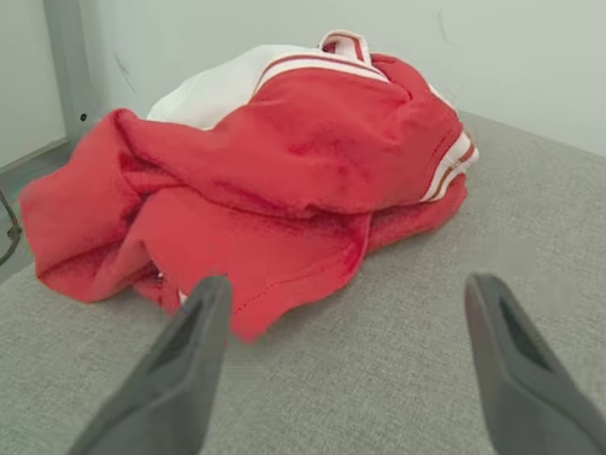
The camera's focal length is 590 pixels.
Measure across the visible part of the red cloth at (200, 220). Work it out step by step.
Real size ≈ 21.4 cm
Edges: (36, 262), (474, 151)
Size in the image = sqrt((474 - 36)^2 + (262 - 151)^2) = 452 px
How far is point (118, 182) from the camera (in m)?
0.259
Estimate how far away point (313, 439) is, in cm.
22.3
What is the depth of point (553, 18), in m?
0.567
